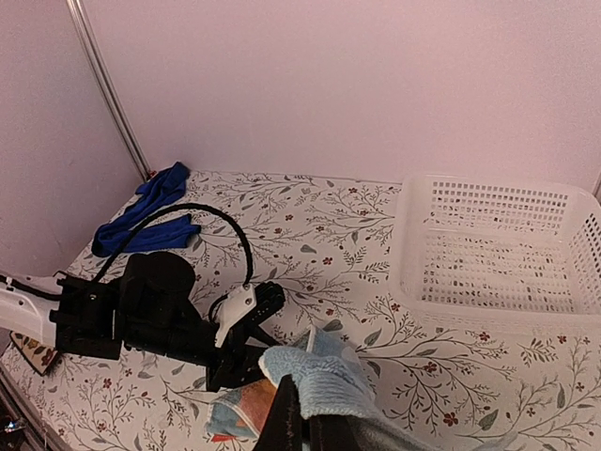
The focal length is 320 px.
the spot at pixel (136, 86) camera depth: 718 mm
lens-to-spot at pixel (168, 321) distance: 299 mm
relative depth the spot at pixel (47, 258) wrt the spot at pixel (151, 262): 353 mm
depth to the spot at pixel (217, 285): 534 mm
depth to the spot at pixel (24, 218): 579 mm
the spot at pixel (403, 290) depth estimate: 364 mm
straight-line distance the spot at pixel (403, 290) to the spot at pixel (168, 321): 267 mm
